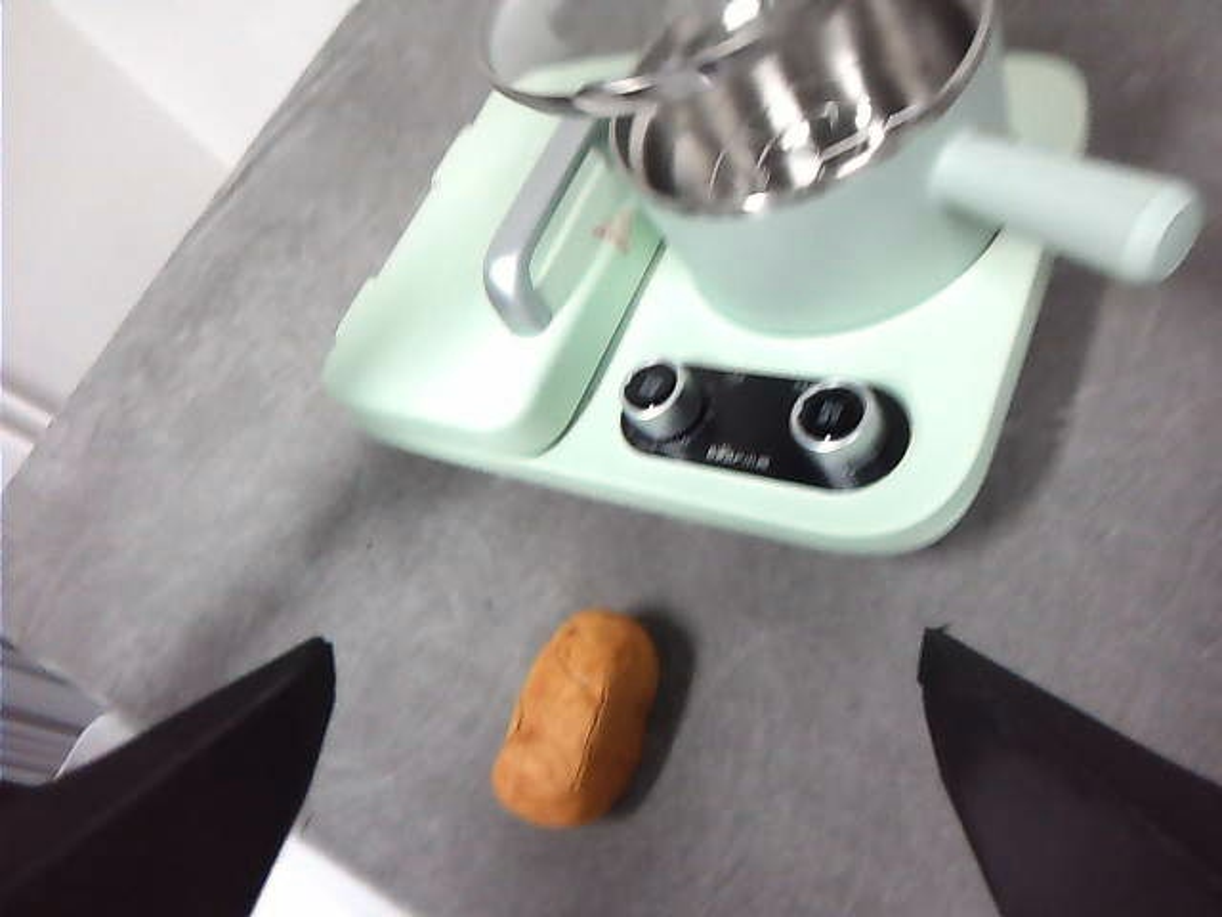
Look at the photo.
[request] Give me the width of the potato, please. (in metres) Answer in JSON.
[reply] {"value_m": 0.059}
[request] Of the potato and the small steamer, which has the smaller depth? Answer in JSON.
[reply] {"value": "small steamer"}
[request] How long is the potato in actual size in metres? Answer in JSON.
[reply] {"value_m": 0.091}
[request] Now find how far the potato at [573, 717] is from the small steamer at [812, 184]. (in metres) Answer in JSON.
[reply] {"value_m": 0.223}
